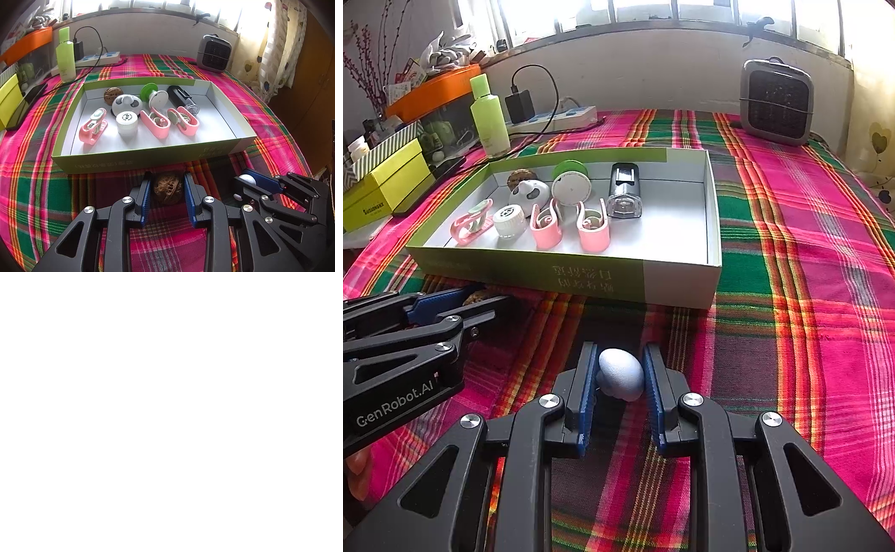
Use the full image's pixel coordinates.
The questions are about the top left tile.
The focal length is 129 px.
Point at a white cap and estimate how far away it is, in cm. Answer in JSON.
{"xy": [127, 122], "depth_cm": 14.3}
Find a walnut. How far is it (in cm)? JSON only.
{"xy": [168, 191], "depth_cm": 9.9}
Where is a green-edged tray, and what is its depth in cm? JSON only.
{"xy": [146, 159], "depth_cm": 11.6}
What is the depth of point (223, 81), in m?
0.347
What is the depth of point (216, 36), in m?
0.330
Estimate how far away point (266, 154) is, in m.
0.176
